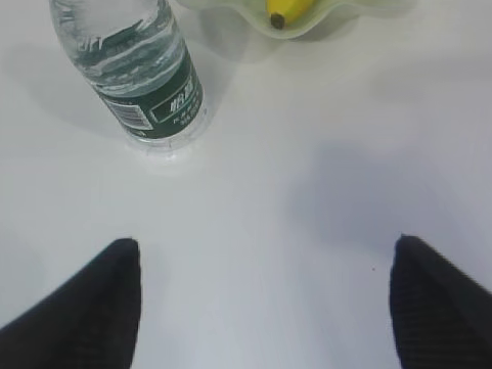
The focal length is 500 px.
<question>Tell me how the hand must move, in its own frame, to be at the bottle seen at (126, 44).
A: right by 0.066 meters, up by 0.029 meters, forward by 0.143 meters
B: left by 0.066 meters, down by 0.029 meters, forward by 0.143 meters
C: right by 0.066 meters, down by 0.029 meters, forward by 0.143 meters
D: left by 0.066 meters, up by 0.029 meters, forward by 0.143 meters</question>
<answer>D</answer>
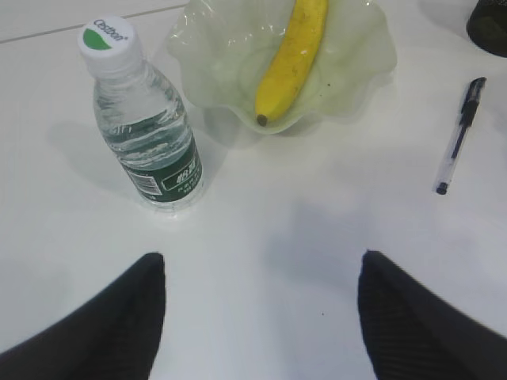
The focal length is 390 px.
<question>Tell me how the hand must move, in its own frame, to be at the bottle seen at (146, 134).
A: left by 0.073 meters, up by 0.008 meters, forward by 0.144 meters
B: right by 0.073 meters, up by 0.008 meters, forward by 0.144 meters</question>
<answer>A</answer>
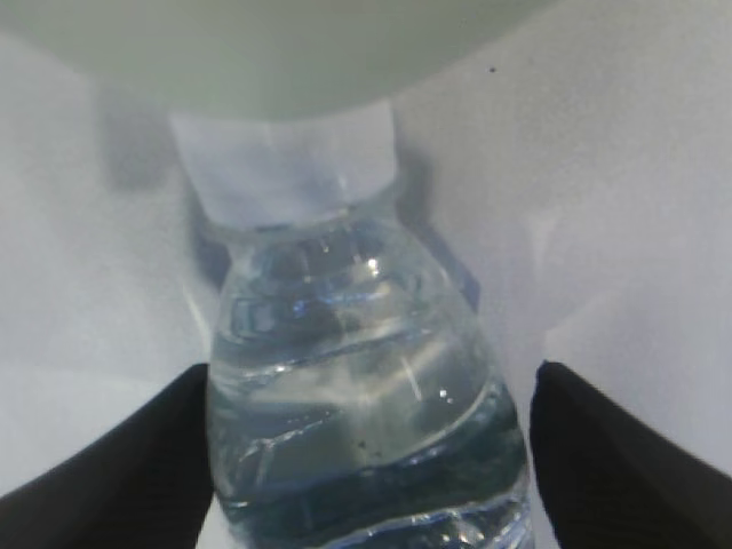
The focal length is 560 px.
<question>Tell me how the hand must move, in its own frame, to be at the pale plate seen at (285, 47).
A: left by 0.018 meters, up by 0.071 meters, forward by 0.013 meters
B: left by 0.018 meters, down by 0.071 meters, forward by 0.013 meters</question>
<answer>A</answer>
